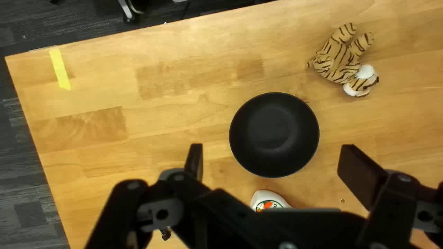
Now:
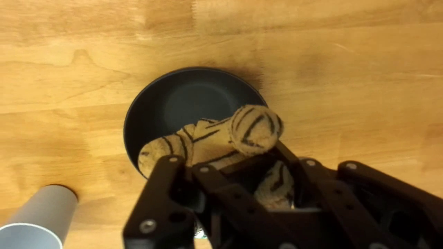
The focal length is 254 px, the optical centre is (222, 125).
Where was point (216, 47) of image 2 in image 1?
[277, 84]
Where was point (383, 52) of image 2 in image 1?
[391, 75]
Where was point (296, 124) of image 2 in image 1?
[338, 130]
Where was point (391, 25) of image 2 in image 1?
[390, 58]
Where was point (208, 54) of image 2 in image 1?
[273, 89]
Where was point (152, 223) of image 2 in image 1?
on the gripper
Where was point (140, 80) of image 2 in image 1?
[234, 108]
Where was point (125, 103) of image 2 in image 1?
[224, 123]
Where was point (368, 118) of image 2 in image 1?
[394, 122]
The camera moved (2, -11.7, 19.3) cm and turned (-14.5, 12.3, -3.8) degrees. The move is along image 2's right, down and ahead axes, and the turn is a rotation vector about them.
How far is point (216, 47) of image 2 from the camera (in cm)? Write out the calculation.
Match in image 1: (277, 84)
Lens distortion: small
Corrected for the turn = (277, 84) rotated by (14.5, -12.3, 3.8) degrees = (228, 18)
Disparity in y = 18 - 47 = -29 px
Pixels from centre = 18 - 125 = -107 px
Depth = (focal length * move down - pixels from centre * move ahead) / disparity = (254 * (-11.7) - (-107) * 19.3) / (-29) = (-2971.8 - (-2065.1)) / (-29) = -906.7 / (-29) = 31.3 cm
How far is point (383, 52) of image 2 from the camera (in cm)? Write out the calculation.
Match in image 1: (391, 75)
Lens distortion: small
Corrected for the turn = (391, 75) rotated by (14.5, -12.3, 3.8) degrees = (335, 23)
Disparity in x = 335 - 383 = -48 px
Pixels from centre = 335 - 222 = 113 px
Depth = (focal length * move right - pixels from centre * move ahead) / disparity = (254 * 2 - 113 * 19.3) / (-48) = (508 - 2180.9) / (-48) = -1672.9 / (-48) = 34.9 cm
